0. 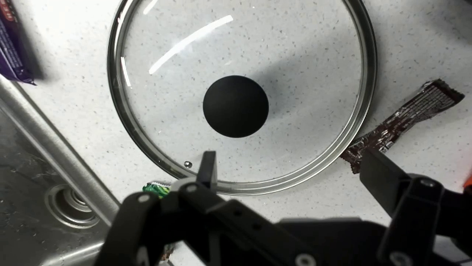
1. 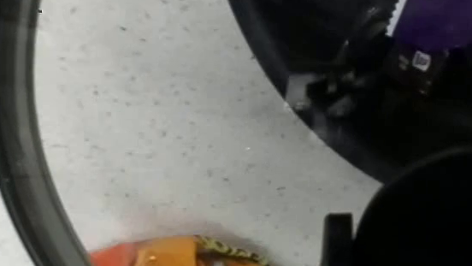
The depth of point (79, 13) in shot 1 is 299 millimeters.
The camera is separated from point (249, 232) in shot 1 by 351 millimeters.
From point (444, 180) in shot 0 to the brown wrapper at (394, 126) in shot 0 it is 131 millimeters.
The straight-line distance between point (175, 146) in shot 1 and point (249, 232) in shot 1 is 65 millimeters.
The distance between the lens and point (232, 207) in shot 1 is 343 millimeters.
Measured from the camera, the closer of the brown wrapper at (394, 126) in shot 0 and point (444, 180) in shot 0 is the brown wrapper at (394, 126) in shot 0.
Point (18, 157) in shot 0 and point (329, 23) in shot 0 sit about 590 millimeters from each other.
